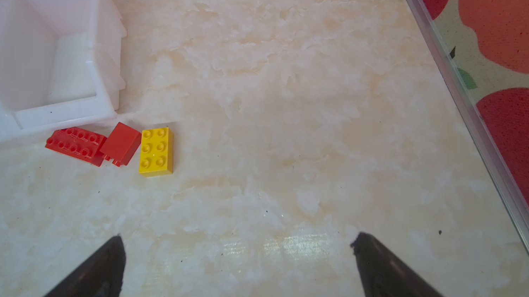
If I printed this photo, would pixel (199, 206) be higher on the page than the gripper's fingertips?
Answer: Yes.
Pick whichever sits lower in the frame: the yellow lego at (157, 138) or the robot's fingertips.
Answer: In the frame, the robot's fingertips appear lower than the yellow lego at (157, 138).
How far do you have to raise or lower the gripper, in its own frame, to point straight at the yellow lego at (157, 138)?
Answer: Move 0.06 m down.
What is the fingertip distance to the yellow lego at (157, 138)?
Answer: Distance is 0.21 m.
